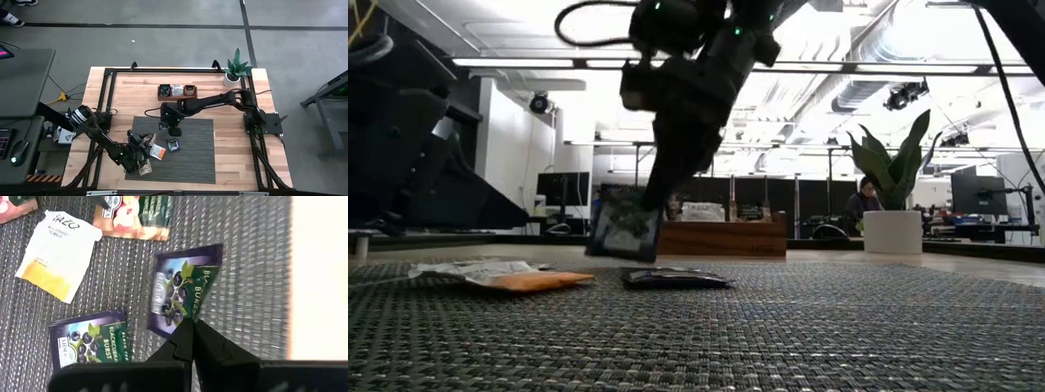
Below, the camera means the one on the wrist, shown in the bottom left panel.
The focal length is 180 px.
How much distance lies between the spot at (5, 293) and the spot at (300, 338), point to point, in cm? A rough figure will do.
28
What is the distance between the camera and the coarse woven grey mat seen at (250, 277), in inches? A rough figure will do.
6
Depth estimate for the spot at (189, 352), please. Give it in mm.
64
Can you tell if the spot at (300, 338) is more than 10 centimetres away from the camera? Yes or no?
yes
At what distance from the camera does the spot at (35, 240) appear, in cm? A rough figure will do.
17
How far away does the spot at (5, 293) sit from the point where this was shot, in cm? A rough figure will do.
18
